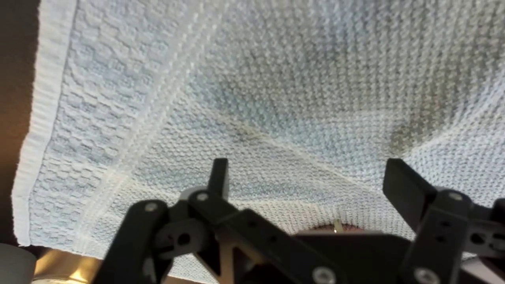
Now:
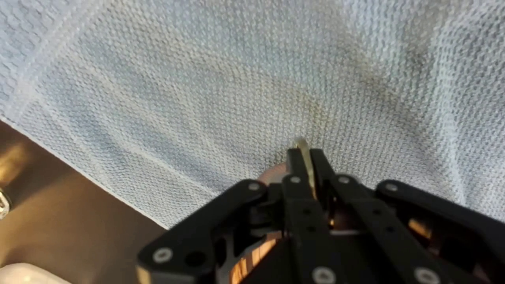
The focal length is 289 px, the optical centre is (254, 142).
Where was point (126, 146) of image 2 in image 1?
hidden
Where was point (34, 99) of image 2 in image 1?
[91, 241]
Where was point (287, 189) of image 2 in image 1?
on the gripper
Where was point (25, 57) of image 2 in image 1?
[75, 222]
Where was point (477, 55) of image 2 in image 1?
[454, 154]
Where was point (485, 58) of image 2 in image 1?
[461, 155]
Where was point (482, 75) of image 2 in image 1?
[464, 164]
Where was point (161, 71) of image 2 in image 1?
hidden
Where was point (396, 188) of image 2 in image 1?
on the gripper
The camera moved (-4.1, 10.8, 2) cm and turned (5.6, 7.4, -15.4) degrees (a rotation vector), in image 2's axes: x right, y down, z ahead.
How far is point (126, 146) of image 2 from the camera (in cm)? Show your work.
In image 1: hidden, so can't triangulate
Depth by eye: about 25.6 cm
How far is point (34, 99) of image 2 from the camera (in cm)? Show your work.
In image 1: (91, 241)
Lens distortion: small
Without the rotation = (91, 241) rotated by (-5.6, -7.4, 15.4) degrees = (3, 225)
Parallax in y = 225 - 99 = 126 px
Pixels from centre = 225 - 142 = 83 px
Depth = (focal length * move down - pixels from centre * move ahead) / parallax = (289 * 10.8 - 83 * 2) / 126 = (3121.2 - 166) / 126 = 2955.2 / 126 = 23.5 cm
